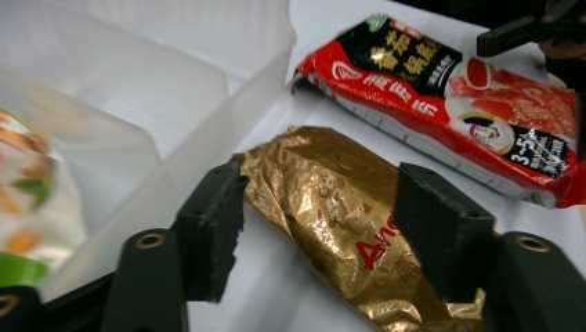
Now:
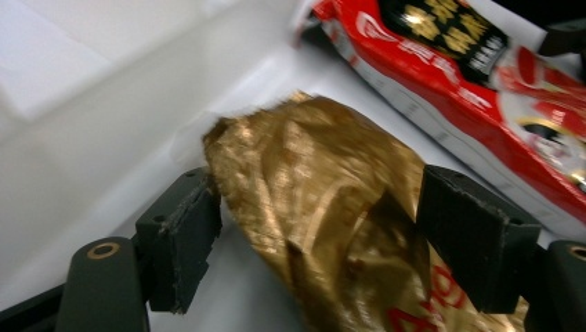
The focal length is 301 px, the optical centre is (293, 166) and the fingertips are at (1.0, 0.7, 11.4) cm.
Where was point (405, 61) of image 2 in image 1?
[367, 91]
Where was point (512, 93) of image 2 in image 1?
[457, 97]
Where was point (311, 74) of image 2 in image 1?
[305, 110]
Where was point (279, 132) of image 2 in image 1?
[273, 156]
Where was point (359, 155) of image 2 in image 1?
[327, 157]
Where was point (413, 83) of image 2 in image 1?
[375, 105]
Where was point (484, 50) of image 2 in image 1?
[437, 68]
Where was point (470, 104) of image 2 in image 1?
[418, 113]
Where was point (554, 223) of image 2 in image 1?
[499, 186]
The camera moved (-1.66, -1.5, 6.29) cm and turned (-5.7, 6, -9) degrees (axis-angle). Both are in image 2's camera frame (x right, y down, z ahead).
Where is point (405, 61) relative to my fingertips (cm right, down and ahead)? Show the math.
In image 1: (367, 91)
Lens distortion: small
Corrected for the turn = (367, 91) rotated by (5.7, -6, 9) degrees = (349, 71)
Disparity in x = 349 − 405 = -56 px
Pixels from centre = 349 − 293 = 56 px
Depth = (focal length × move right − pixels from centre × move ahead) / disparity = (301 × (-1.66) − 56 × 6.29) / (-56) = (-499.66 − 352.24) / (-56) = -851.9 / (-56) = 15.2 cm
Right of the camera = (x − centre x) × depth / focal length = (405 − 293) × 15.2 / 301 = 5.7 cm
Down from the camera = (y − centre y) × depth / focal length = (61 − 166) × 15.2 / 301 = -5.3 cm
Offset = (right, down, depth) − fingertips = (5.7, -5.3, 15.2) − (1.0, 0.7, 11.4) = (4.7, -6.0, 3.8) cm
Would the fingertips close on that exact spot? no
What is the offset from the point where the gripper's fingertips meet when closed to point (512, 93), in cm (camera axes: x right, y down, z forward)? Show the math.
In image 1: (457, 97)
Lens distortion: small
Corrected for the turn = (457, 97) rotated by (5.7, -6, 9) degrees = (432, 93)
Disparity in x = 432 − 512 = -80 px
Pixels from centre = 432 − 293 = 139 px
Depth = (focal length × move right − pixels from centre × move ahead) / disparity = (301 × (-1.66) − 139 × 6.29) / (-80) = (-499.66 − 874.31) / (-80) = -1373.97 / (-80) = 17.2 cm
Right of the camera ≈ 12.7 cm
Down from the camera ≈ -4.2 cm
Offset = (right, down, depth) − fingertips = (12.7, -4.2, 17.2) − (1.0, 0.7, 11.4) = (11.7, -4.9, 5.8) cm
Would the fingertips close on that exact spot? no
